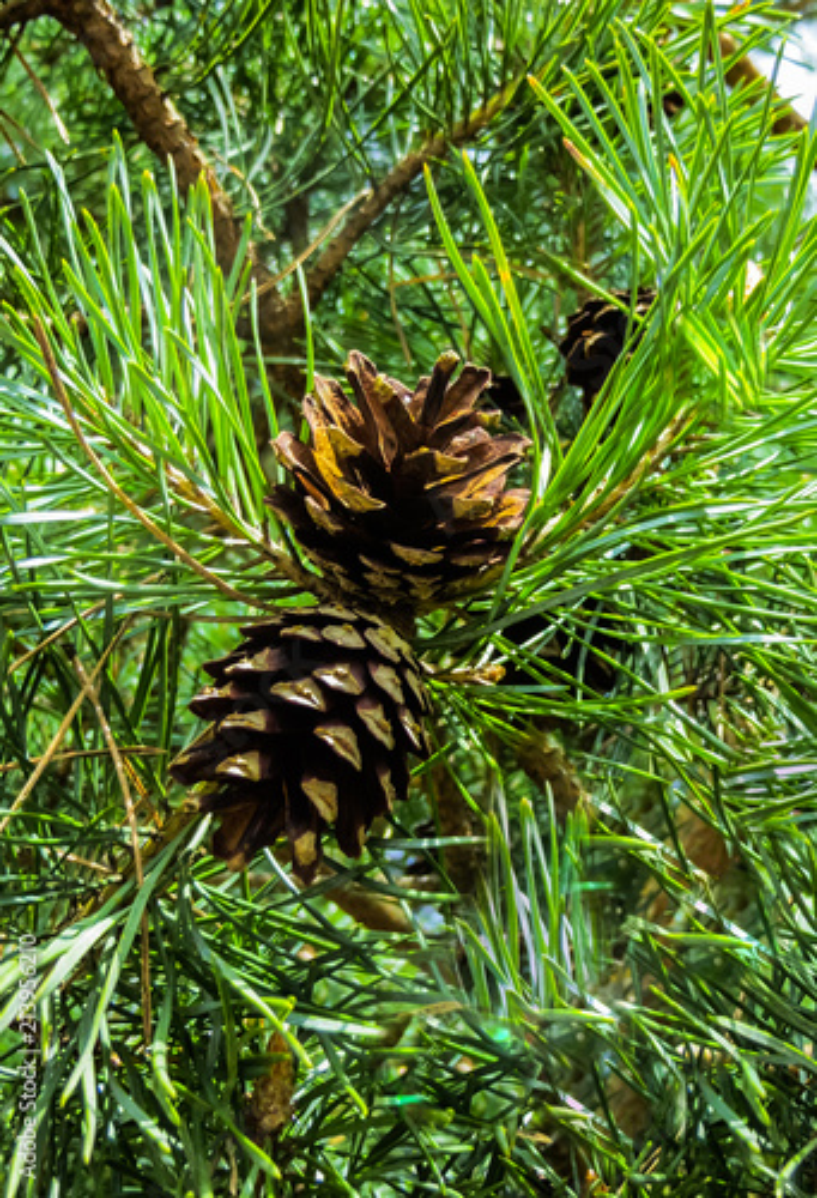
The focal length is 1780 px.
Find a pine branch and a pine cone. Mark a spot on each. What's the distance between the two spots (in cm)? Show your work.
Pine branch: at (389, 197), depth: about 42.2 cm
Pine cone: at (305, 734), depth: about 28.5 cm
Difference across the image: about 11.8 cm
Depth difference = 42.2 - 28.5 = 13.7 cm
Straight-line distance = sqrt(difference across the image^2 + depth difference^2) = sqrt(11.8^2 + 13.7^2) = 18.1 cm
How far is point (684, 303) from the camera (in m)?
0.28
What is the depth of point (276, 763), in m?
0.28
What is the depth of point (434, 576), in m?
0.29
